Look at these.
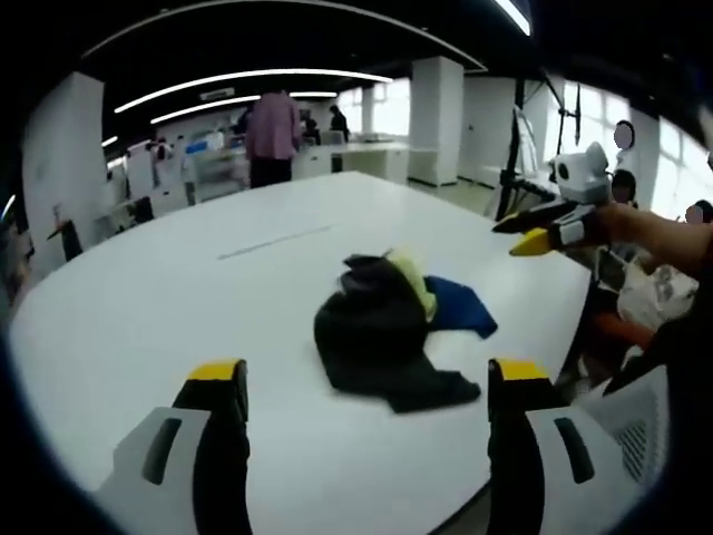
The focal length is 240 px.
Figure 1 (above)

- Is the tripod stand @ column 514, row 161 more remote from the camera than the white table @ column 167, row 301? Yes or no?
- yes
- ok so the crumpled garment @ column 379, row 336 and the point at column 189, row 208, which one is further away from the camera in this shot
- the point at column 189, row 208
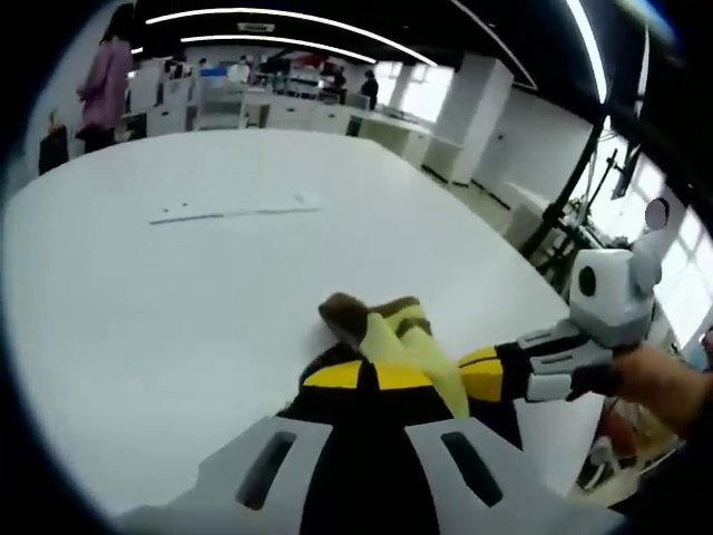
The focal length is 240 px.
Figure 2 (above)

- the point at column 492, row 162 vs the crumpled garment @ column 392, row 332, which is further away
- the point at column 492, row 162
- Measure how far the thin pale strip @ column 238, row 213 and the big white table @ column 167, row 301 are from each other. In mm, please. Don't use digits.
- one hundred seventy-eight millimetres
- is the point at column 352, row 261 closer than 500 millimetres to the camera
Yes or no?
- yes
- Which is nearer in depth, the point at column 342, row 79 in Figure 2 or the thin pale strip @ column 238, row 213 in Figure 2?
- the thin pale strip @ column 238, row 213 in Figure 2
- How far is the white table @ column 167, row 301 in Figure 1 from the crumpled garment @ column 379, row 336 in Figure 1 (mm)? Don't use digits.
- three hundred ninety-two millimetres
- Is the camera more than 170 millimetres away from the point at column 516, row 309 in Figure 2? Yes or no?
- yes
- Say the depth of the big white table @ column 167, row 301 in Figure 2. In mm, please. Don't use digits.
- one hundred seventy-one millimetres
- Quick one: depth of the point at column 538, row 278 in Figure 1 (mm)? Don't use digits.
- four hundred two millimetres
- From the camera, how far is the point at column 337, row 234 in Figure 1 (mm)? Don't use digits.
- five hundred forty-eight millimetres
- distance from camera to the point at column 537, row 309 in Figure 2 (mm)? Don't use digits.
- three hundred fifty-two millimetres
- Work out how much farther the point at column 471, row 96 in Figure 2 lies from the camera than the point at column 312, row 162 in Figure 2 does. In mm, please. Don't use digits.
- two thousand four hundred sixty-eight millimetres
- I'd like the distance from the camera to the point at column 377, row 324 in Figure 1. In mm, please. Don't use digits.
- two hundred fifty-one millimetres
